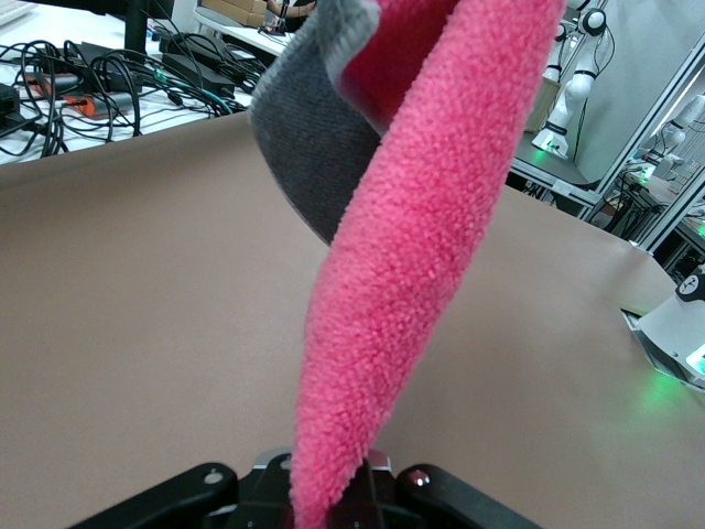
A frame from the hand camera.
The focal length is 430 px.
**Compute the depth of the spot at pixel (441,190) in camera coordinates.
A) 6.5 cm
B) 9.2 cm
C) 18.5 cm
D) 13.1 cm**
B

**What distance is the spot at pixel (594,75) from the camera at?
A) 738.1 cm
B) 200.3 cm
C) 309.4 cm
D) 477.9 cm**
B

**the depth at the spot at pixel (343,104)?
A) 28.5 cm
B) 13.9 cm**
B

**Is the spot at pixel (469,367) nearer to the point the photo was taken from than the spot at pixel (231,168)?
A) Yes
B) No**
A

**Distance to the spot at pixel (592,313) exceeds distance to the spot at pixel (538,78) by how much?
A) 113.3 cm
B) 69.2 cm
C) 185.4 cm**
B

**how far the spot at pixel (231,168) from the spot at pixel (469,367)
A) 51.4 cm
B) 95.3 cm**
A

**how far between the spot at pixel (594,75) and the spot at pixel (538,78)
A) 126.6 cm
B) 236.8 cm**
B

